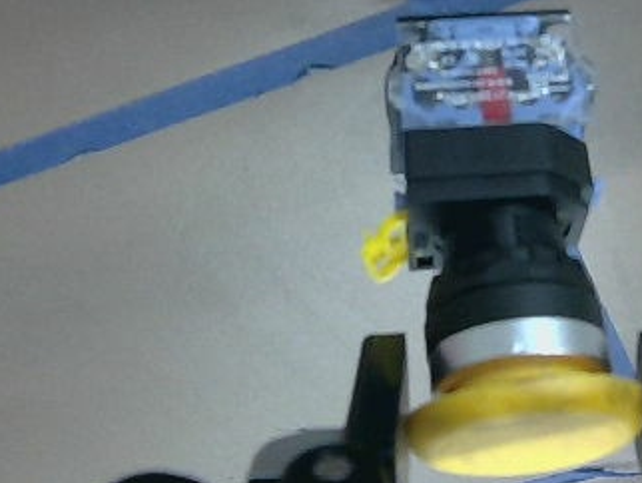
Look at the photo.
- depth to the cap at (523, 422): 12.8 centimeters
